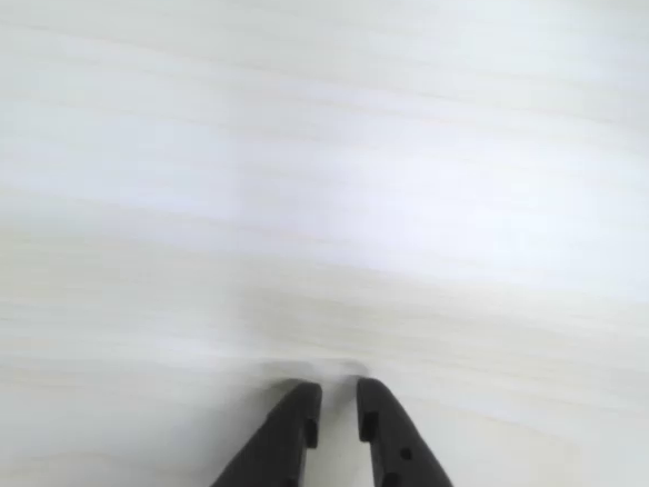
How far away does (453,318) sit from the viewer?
0.125 meters

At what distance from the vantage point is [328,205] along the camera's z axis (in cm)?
12.2

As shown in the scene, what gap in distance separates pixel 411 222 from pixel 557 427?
8.0cm

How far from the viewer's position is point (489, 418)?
124 millimetres

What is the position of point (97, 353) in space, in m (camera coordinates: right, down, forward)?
(-0.069, 0.033, 0.109)

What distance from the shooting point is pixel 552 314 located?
0.129 m

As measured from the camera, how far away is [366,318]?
0.398 ft

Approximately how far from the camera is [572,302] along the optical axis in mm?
130

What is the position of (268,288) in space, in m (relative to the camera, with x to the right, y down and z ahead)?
(-0.017, 0.014, 0.118)

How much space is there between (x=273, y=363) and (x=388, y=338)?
37 mm

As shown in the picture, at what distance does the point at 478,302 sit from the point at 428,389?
0.031 meters

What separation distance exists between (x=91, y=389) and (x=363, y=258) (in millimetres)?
93

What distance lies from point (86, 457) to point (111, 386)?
0.076 ft

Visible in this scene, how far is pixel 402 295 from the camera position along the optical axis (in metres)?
0.123

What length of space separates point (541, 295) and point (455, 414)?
0.046 metres

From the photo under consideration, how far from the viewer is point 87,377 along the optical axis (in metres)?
0.109

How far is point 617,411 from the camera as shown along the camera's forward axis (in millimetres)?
129

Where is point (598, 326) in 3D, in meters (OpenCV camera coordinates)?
(0.086, 0.027, 0.130)
